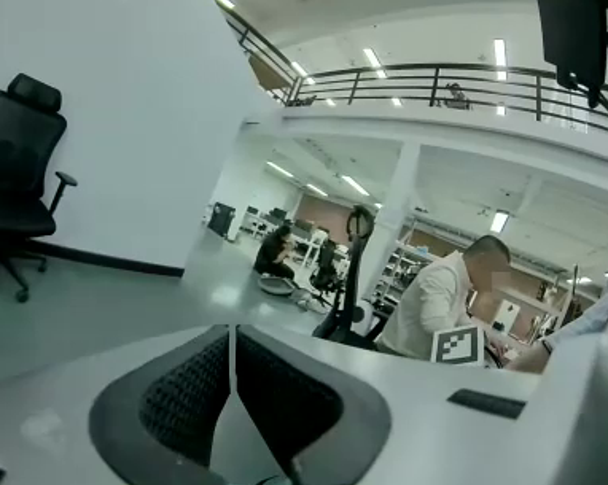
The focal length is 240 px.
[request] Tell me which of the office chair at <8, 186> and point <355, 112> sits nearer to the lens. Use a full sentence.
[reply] Between the office chair at <8, 186> and point <355, 112>, the one that comes first in depth is the office chair at <8, 186>.
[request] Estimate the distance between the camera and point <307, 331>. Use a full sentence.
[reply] The camera sees point <307, 331> at a depth of 2.33 metres.
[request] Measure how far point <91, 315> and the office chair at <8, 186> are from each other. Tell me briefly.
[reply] Straight-line distance, point <91, 315> to the office chair at <8, 186>: 0.90 metres.
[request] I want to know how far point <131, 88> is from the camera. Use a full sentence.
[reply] The z-distance from the camera to point <131, 88> is 1.09 metres.
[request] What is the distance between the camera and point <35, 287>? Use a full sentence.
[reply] The camera is separated from point <35, 287> by 0.78 metres.
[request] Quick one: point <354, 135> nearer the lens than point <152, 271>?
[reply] No.
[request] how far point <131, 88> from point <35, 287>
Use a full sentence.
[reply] The real-world distance between point <131, 88> and point <35, 287> is approximately 1.41 metres.
